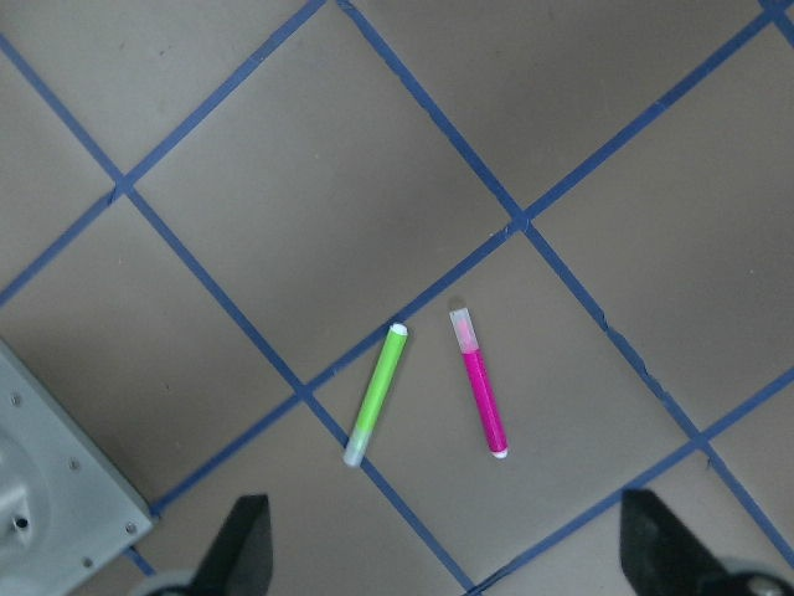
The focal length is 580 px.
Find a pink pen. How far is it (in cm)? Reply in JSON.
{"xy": [462, 322], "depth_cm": 47.9}
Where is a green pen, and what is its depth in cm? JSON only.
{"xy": [398, 334], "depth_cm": 48.0}
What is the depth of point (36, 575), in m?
0.529
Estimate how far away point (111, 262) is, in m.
0.509
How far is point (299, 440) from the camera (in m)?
0.518
